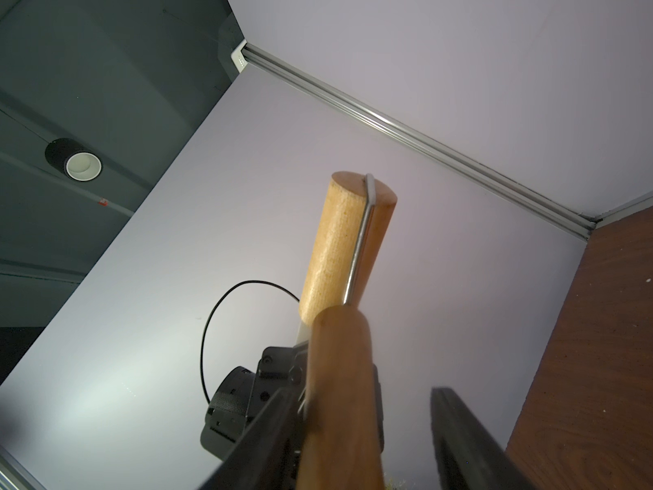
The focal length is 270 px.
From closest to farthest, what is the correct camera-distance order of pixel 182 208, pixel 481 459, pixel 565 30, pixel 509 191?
1. pixel 481 459
2. pixel 565 30
3. pixel 509 191
4. pixel 182 208

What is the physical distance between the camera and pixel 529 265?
1.961ft

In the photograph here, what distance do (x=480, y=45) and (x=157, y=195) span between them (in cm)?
75.7

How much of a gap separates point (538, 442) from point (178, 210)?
2.810 feet

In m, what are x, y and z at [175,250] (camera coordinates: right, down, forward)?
(-0.356, 0.013, 0.681)

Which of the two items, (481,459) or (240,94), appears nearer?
(481,459)

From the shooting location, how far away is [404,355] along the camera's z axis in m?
0.579

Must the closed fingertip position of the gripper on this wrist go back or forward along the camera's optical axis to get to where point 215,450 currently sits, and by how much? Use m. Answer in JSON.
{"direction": "forward", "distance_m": 0.182}

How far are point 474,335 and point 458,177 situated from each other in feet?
1.146

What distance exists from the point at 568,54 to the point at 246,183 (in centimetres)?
64.9

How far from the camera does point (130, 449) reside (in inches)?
23.05

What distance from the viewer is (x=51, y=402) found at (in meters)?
0.623

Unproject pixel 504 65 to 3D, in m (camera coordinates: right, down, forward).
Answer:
(0.296, -0.279, 0.437)

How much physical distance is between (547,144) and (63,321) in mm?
1090

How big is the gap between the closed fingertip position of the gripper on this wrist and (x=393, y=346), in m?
0.533

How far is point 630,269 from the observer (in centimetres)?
43.0

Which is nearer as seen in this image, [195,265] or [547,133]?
[547,133]

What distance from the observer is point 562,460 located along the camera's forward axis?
37.3 cm

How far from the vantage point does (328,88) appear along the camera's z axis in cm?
72.9

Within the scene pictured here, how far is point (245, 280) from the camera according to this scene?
646mm

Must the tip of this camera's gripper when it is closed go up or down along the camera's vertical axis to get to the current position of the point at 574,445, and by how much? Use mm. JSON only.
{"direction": "down", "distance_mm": 218}

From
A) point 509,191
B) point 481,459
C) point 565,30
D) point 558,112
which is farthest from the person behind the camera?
point 509,191

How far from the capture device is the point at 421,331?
0.588 meters

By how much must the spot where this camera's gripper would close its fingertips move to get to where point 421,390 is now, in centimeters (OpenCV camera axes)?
(19.2, 23.2, 46.4)

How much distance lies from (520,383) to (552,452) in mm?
159

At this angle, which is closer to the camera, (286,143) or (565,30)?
(565,30)

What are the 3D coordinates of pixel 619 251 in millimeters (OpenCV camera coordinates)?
(549, 11, 475)
